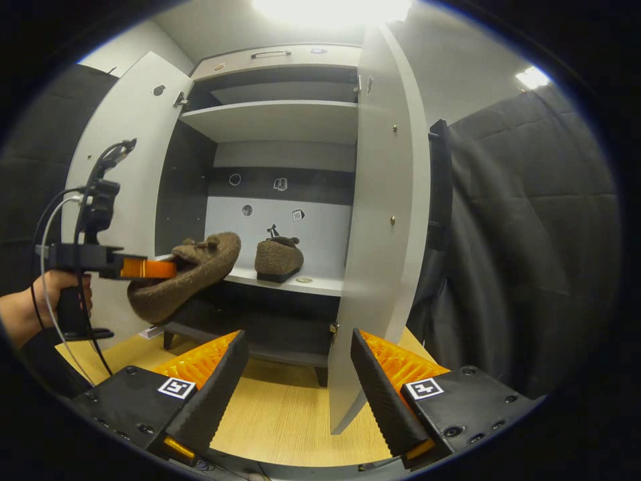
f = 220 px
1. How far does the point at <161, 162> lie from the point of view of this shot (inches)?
About 15.0 inches
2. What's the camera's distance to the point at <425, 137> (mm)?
About 128 millimeters
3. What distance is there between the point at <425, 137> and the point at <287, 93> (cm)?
About 60.3 centimeters
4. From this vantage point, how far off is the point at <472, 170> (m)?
About 0.760 meters
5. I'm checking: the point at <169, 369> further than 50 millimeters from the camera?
Yep
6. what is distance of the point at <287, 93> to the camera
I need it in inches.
About 20.0 inches
